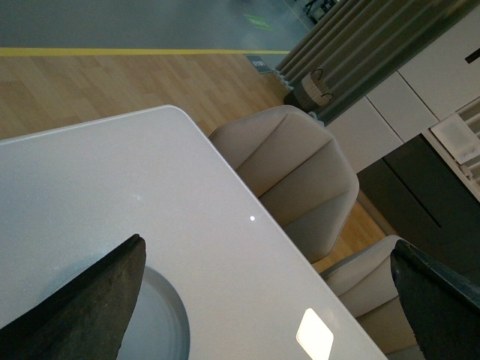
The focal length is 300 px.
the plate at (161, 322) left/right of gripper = left
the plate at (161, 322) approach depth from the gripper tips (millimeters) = 195
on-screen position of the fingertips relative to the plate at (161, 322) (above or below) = above
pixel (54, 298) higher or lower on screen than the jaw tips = lower
